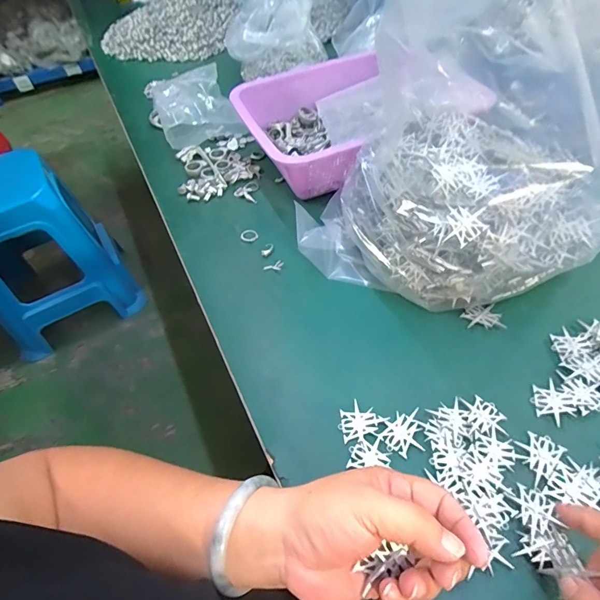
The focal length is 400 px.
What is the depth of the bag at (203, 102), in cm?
63.5
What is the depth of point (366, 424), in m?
0.329
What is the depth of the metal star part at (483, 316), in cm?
38.7
